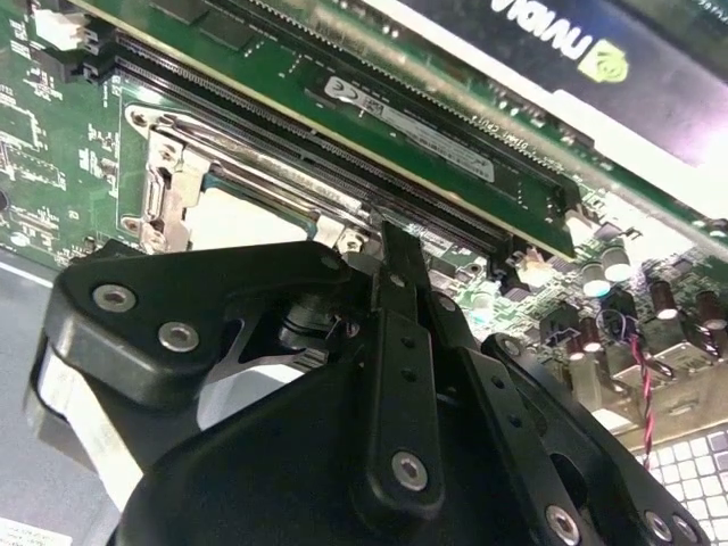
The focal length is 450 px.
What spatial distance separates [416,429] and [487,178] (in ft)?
0.235

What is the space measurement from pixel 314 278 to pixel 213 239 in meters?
0.085

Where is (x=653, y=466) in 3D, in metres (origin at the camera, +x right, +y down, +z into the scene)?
(0.106, 0.072, 0.162)

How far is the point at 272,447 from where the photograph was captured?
0.213 feet

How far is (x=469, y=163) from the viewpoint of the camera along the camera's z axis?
0.383 feet

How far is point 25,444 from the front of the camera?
18.6cm

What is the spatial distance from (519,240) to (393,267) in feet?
0.149

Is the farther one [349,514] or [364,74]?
[364,74]

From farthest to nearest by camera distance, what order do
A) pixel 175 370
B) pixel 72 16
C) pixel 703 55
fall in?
pixel 72 16, pixel 175 370, pixel 703 55

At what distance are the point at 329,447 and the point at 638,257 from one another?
0.432 ft

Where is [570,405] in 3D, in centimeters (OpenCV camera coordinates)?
(4.8, 3.1, 10.3)

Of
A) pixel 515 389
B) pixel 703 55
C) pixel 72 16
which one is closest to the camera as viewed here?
pixel 703 55

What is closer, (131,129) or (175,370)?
(175,370)

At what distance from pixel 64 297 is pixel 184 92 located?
8.9 centimetres

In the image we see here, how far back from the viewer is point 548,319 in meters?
0.179

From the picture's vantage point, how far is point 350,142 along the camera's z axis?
3.99 inches

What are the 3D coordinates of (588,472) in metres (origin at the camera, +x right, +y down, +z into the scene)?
(0.046, 0.041, 0.091)

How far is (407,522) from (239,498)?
0.071 feet

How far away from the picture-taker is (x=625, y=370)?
171 mm

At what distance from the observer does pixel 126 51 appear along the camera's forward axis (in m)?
0.131

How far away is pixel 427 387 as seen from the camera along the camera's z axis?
80 mm

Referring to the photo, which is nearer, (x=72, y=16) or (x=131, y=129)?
(x=72, y=16)

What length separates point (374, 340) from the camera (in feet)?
0.290
